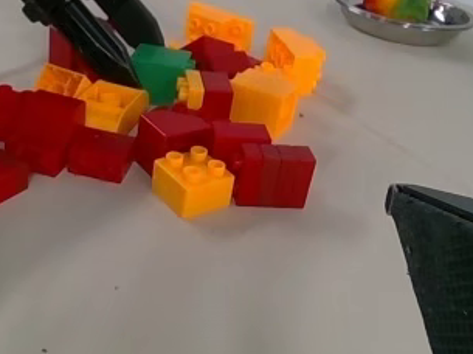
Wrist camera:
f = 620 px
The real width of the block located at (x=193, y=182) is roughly 42 mm.
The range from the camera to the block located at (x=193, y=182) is 317 mm.
